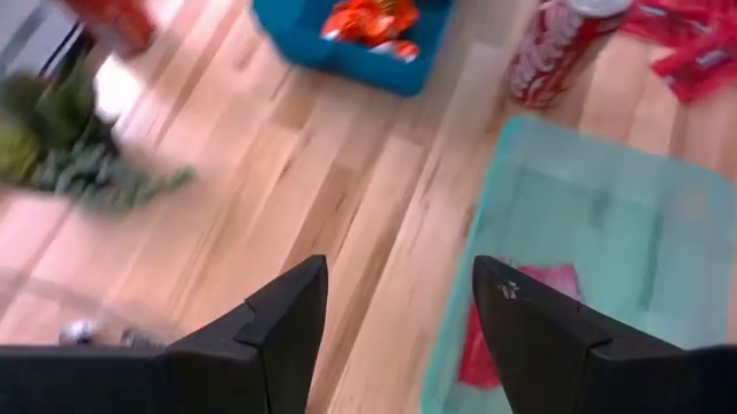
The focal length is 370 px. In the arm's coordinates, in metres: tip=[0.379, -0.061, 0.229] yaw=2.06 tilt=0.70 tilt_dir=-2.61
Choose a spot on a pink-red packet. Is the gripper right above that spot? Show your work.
Pink-red packet: pixel (477, 369)
Where the gripper would land: (393, 322)
Gap right in the image: about 0.069 m
Gap up in the image: about -0.039 m
Image right, in the arm's axes = (cos(yaw), sin(yaw)) = (cos(2.06), sin(2.06)) = (-0.470, 0.883)
Image up, in the arm's axes = (-sin(yaw), cos(yaw)) = (-0.883, -0.470)
Move = gap right * image right + gap up * image up = 0.069 * (-0.470, 0.883) + (-0.039) * (-0.883, -0.470) = (0.002, 0.079) m
Target = tip + move = (0.379, -0.061) + (0.002, 0.079) = (0.381, 0.018) m
Length of the move = sqrt(0.002^2 + 0.079^2) = 0.079 m
Lined up (within 0.02 m)? 0.079 >= 0.02, so no
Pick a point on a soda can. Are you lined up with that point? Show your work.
Soda can: pixel (574, 24)
Where the gripper would land: (393, 322)
Gap right in the image: about 0.139 m
Gap up in the image: about 0.210 m
Image right, in the arm's axes = (cos(yaw), sin(yaw)) = (cos(2.06), sin(2.06)) = (-0.470, 0.883)
Image up, in the arm's axes = (-sin(yaw), cos(yaw)) = (-0.883, -0.470)
Move = gap right * image right + gap up * image up = 0.139 * (-0.470, 0.883) + 0.210 * (-0.883, -0.470) = (-0.251, 0.024) m
Target = tip + move = (0.379, -0.061) + (-0.251, 0.024) = (0.128, -0.037) m
Length of the move = sqrt((-0.251)^2 + 0.024^2) = 0.252 m
Lined up (within 0.02 m)? 0.252 >= 0.02, so no
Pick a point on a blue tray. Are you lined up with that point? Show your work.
Blue tray: pixel (592, 205)
Where the gripper would land: (393, 322)
Gap right in the image: about 0.193 m
Gap up in the image: about 0.107 m
Image right, in the arm's axes = (cos(yaw), sin(yaw)) = (cos(2.06), sin(2.06)) = (-0.470, 0.883)
Image up, in the arm's axes = (-sin(yaw), cos(yaw)) = (-0.883, -0.470)
Move = gap right * image right + gap up * image up = 0.193 * (-0.470, 0.883) + 0.107 * (-0.883, -0.470) = (-0.185, 0.120) m
Target = tip + move = (0.379, -0.061) + (-0.185, 0.120) = (0.194, 0.059) m
Length of the move = sqrt((-0.185)^2 + 0.120^2) = 0.221 m
Lined up (within 0.02 m)? 0.221 >= 0.02, so no
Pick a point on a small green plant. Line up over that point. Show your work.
Small green plant: pixel (62, 160)
Where the gripper would land: (393, 322)
Gap right in the image: about -0.280 m
Gap up in the image: about 0.127 m
Image right, in the arm's axes = (cos(yaw), sin(yaw)) = (cos(2.06), sin(2.06)) = (-0.470, 0.883)
Image up, in the arm's axes = (-sin(yaw), cos(yaw)) = (-0.883, -0.470)
Move = gap right * image right + gap up * image up = -0.280 * (-0.470, 0.883) + 0.127 * (-0.883, -0.470) = (0.019, -0.307) m
Target = tip + move = (0.379, -0.061) + (0.019, -0.307) = (0.398, -0.368) m
Length of the move = sqrt(0.019^2 + (-0.307)^2) = 0.308 m
Lined up before the move (within 0.02 m)? 0.308 >= 0.02, so no
